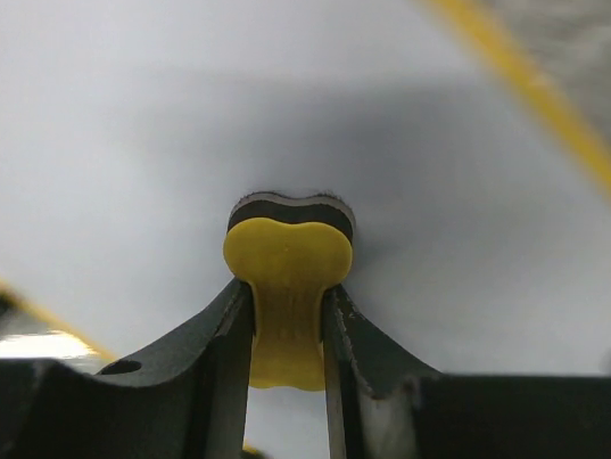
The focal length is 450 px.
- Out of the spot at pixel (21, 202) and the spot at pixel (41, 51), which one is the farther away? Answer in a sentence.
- The spot at pixel (21, 202) is farther.
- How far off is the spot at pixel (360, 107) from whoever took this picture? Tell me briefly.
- 0.121 meters or so.
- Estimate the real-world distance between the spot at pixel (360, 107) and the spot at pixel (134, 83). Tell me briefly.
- Straight line: 0.066 meters.
